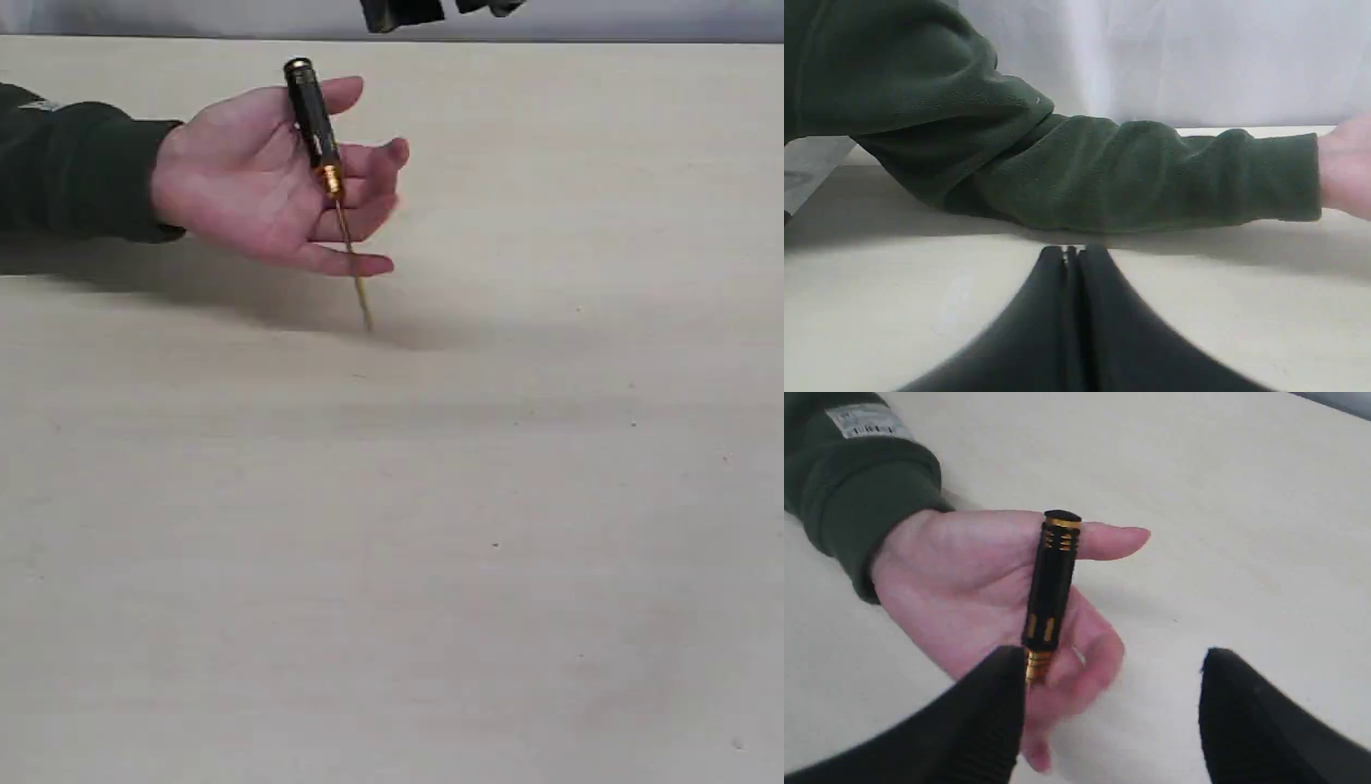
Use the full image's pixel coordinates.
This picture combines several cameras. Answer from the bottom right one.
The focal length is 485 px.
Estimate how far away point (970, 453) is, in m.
0.393
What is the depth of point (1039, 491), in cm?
38.0
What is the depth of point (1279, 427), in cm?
39.5
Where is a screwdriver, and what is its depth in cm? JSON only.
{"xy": [1052, 589], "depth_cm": 20.5}
